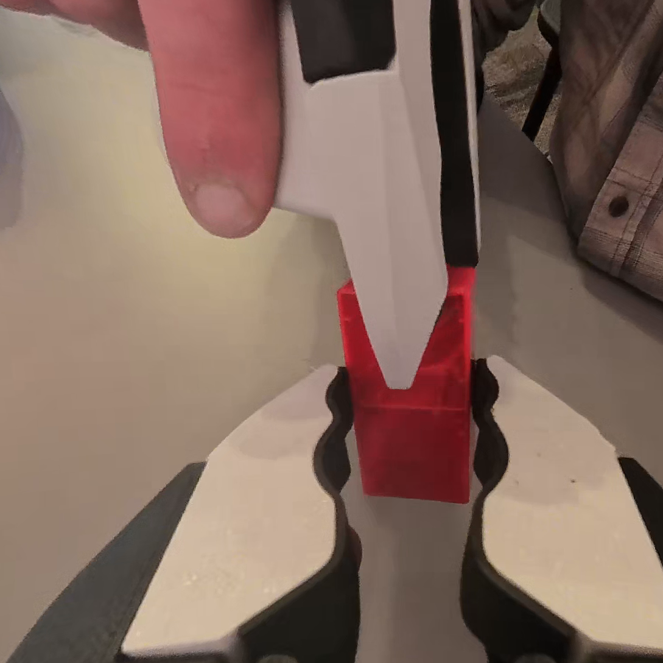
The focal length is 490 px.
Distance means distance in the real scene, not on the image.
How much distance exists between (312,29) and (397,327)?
0.05m

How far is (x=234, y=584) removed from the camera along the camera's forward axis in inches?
2.65

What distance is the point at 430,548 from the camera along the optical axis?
0.782 ft

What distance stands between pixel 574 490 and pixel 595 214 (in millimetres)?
280

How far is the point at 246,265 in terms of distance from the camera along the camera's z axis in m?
0.34

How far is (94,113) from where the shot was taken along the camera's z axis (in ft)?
1.33

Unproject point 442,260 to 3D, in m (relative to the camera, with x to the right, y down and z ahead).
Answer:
(0.024, -0.014, 0.102)

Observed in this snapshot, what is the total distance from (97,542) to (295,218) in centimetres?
22.6

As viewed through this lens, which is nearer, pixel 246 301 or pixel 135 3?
pixel 135 3

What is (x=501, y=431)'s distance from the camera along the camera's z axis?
0.301 feet

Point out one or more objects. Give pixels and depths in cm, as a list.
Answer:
- grey bench [47, 359]: 30.3 cm

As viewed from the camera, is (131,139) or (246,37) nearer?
(246,37)

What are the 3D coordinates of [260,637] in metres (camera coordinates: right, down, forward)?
(-0.009, 0.040, 0.060)

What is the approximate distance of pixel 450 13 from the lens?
12.2cm

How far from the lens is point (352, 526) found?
247 millimetres

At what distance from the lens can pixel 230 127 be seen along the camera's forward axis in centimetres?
9.2

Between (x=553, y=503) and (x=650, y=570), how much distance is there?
0.02m
